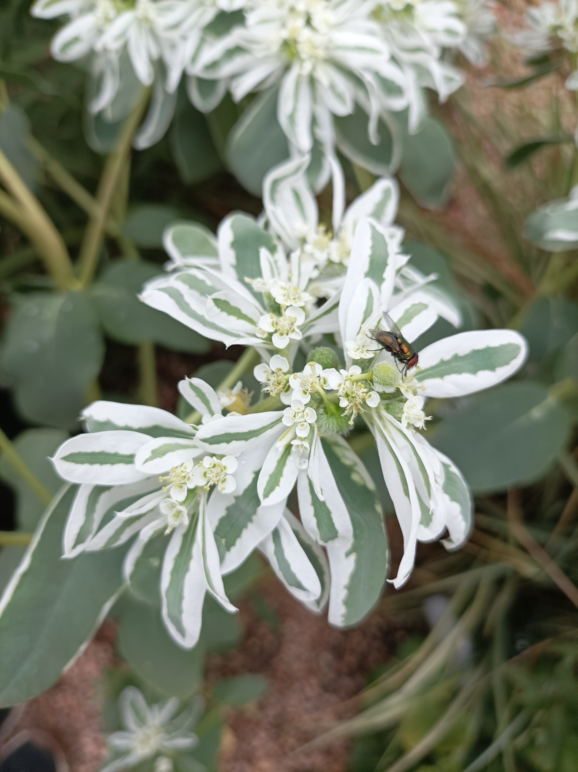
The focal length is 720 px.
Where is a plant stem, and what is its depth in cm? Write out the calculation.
Location: (107, 195)
Edge pixels: (81, 286), (143, 91)
Size in pixels = √((143 − 81)² + (286 − 91)²) = 205 px
Physical size ≈ 5.0 cm
Depth = focal length × physical size / size in pixels = 720 × 5.0 / 205 = 17.6 cm
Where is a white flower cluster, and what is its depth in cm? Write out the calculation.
Location: (301, 438)
Edge pixels: (161, 612), (397, 191)
Size in pixels = √((397 − 161)² + (612 − 191)²) = 483 px
Physical size ≈ 6.7 cm
Depth = focal length × physical size / size in pixels = 720 × 6.7 / 483 = 10.0 cm
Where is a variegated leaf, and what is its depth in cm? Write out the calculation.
Location: (364, 543)
Edge pixels: (342, 438), (358, 621)
Size in pixels = √((358 − 342)² + (621 − 438)²) = 184 px
Physical size ≈ 2.6 cm
Depth = focal length × physical size / size in pixels = 720 × 2.6 / 184 = 10.2 cm
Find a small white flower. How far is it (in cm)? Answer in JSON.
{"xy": [282, 326], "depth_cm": 9.9}
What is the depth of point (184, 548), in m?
0.105
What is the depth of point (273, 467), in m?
0.096
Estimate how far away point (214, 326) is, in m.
0.101
